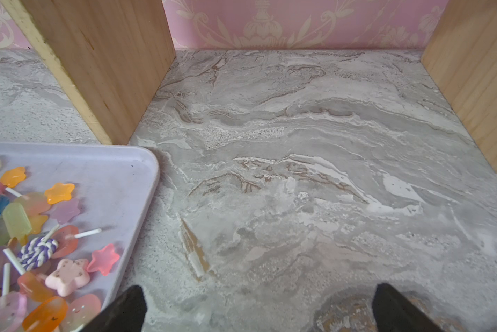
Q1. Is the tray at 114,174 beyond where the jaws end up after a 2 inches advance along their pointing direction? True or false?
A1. True

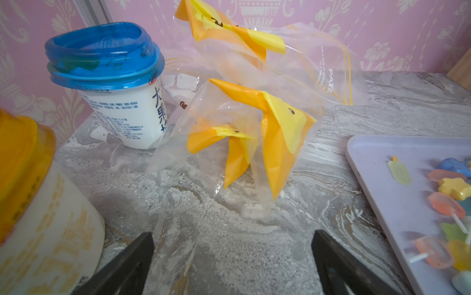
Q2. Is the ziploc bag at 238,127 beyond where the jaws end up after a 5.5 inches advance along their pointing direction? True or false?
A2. False

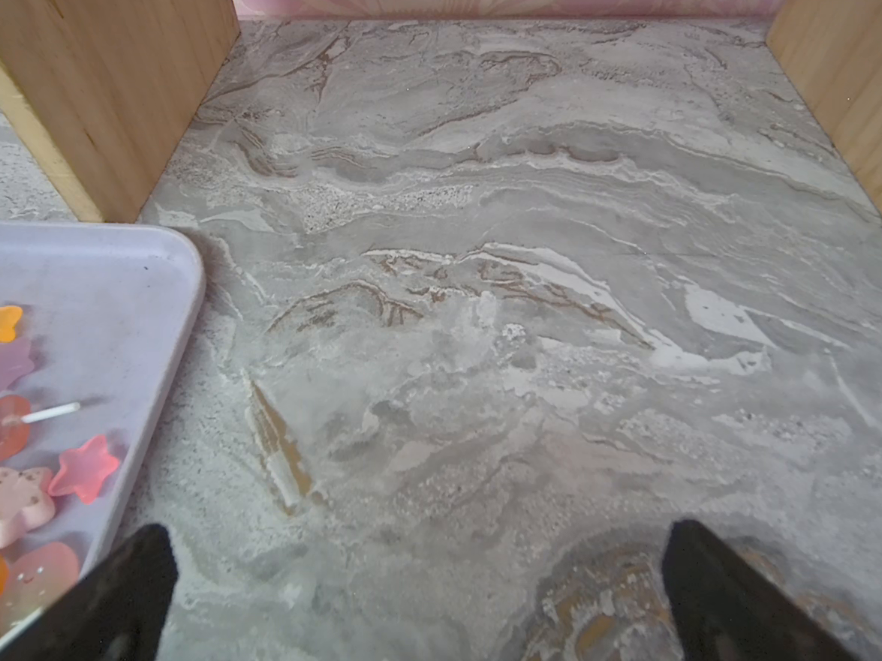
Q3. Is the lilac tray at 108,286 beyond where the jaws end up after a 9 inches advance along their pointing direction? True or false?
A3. False

